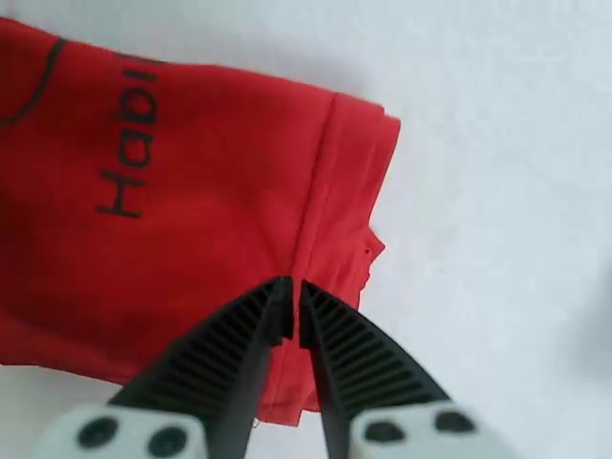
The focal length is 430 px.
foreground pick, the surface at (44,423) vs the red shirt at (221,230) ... red shirt at (221,230)
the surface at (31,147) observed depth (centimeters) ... 16
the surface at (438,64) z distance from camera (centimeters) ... 17
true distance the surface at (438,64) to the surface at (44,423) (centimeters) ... 25
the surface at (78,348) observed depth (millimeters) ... 169
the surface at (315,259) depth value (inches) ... 6
